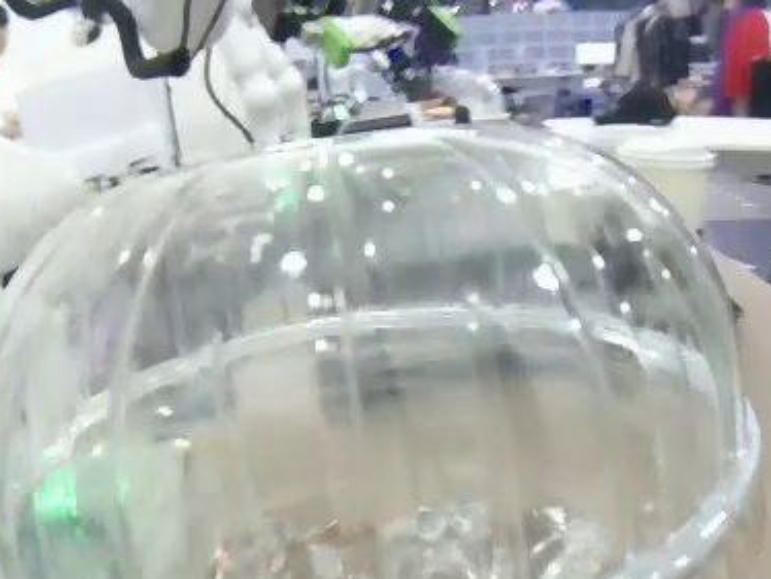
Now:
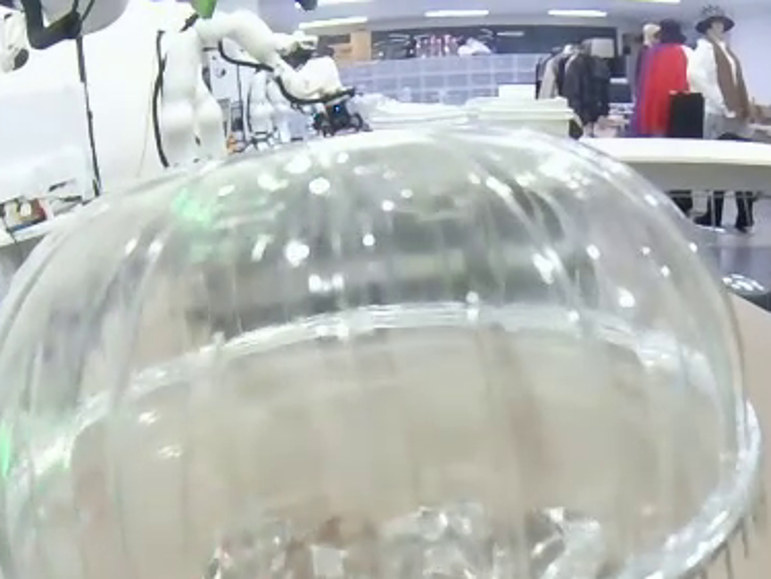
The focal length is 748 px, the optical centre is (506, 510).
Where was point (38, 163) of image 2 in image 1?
[117, 142]
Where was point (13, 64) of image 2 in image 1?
[85, 39]
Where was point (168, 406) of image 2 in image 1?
moved
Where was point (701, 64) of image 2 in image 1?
out of view
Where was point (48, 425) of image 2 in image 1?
moved
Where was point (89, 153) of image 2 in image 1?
[168, 128]
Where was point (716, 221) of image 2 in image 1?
out of view
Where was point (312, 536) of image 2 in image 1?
moved
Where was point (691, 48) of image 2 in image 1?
out of view
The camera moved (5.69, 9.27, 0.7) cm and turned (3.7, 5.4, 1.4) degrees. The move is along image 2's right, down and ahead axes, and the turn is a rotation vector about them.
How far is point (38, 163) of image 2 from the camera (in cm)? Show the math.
Match in image 1: (117, 142)
Lens distortion: too large to triangulate
Depth by eye ≈ 187.6 cm
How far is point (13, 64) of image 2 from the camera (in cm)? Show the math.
Match in image 1: (85, 39)
Lens distortion: too large to triangulate
Depth by eye ≈ 184.3 cm
